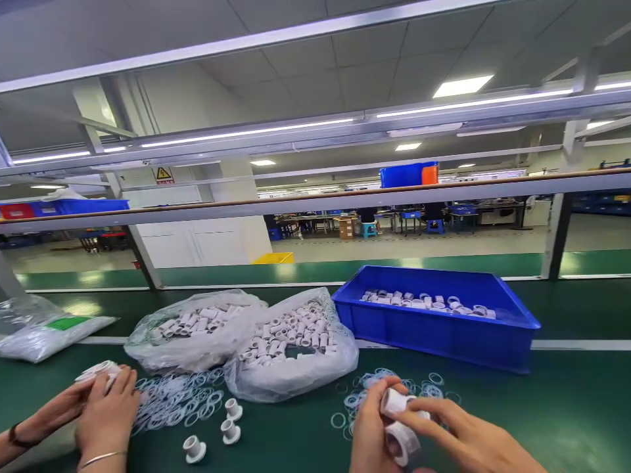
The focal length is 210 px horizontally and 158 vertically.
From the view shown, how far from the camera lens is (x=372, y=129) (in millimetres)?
573

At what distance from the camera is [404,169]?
51.0 cm

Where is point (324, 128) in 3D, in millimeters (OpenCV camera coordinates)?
(29, -409, 592)

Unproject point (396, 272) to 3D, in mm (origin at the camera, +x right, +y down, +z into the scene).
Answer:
(370, 215, 903)

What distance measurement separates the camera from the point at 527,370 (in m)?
0.433

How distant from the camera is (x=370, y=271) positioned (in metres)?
0.879

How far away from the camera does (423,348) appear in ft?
1.753

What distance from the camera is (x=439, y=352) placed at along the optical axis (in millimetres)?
517

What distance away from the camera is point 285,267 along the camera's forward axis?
6757 mm

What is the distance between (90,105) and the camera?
1.927 metres

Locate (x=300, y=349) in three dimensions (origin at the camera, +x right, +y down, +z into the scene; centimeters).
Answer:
(-4.3, 43.6, 60.0)

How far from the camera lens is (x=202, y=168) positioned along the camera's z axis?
217.3cm
